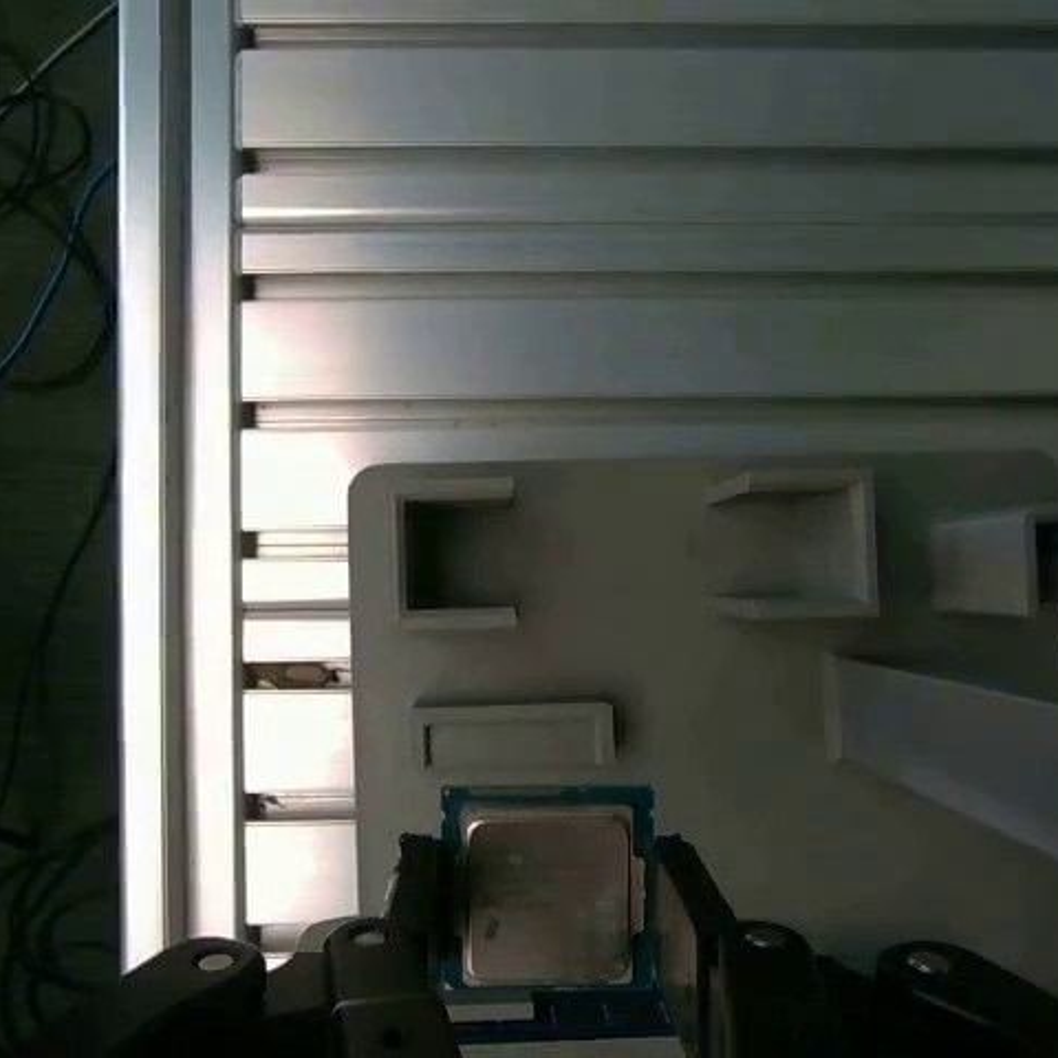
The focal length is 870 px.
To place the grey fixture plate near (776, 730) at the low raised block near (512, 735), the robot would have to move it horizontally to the left in the image.
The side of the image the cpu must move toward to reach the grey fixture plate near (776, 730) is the right.
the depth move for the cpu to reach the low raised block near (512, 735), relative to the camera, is farther
